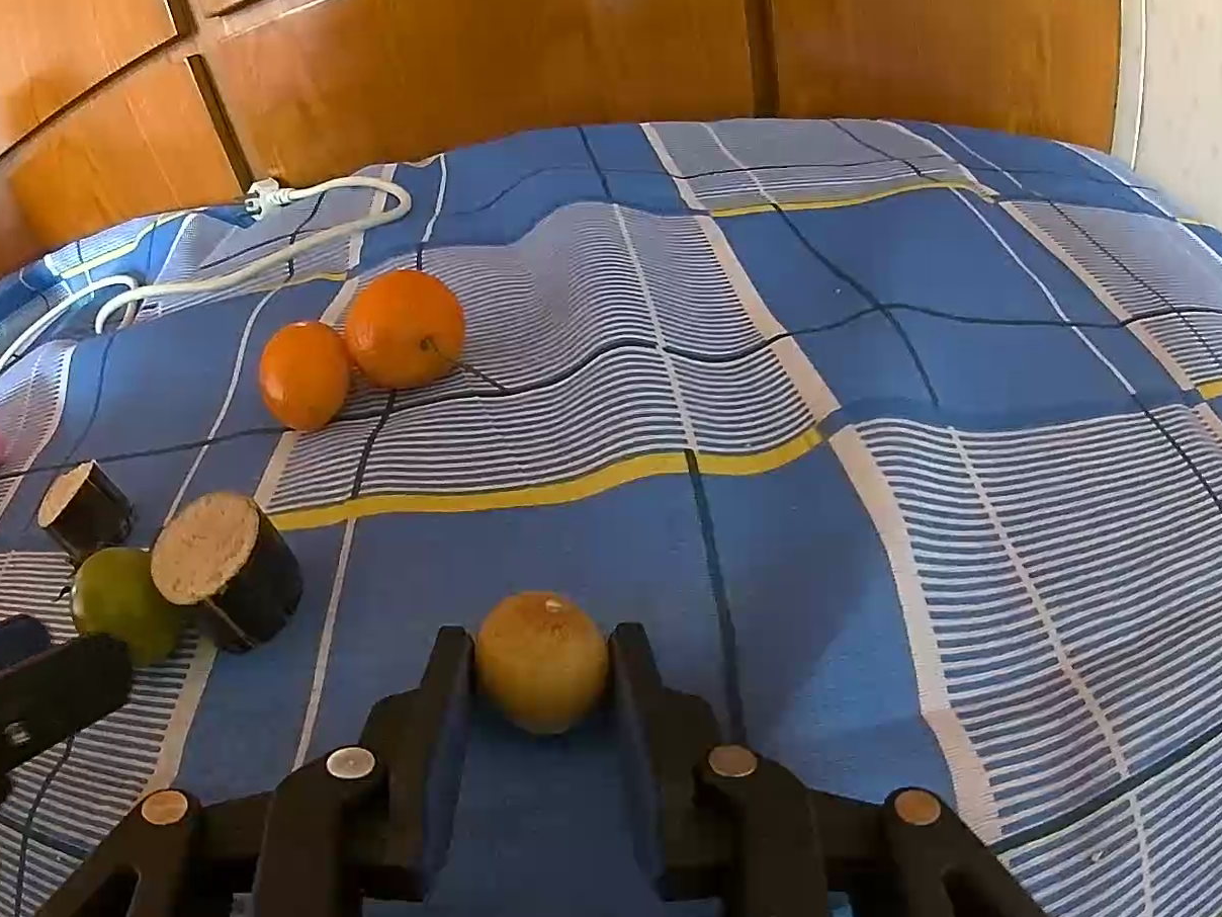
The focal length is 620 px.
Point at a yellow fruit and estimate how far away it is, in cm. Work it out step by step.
Location: (543, 660)
Edges: (490, 610), (591, 711)
Size in the image = √((591 - 490)² + (711 - 610)²) = 143 px
Actual size ≈ 2.7 cm
Depth = focal length · actual size / size in the image = 620 · 2.7 / 143 = 11.7 cm
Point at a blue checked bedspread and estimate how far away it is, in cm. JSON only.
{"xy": [1009, 481], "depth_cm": 12.9}
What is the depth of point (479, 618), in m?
0.14
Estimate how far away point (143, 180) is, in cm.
38.6
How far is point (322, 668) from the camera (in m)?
0.14
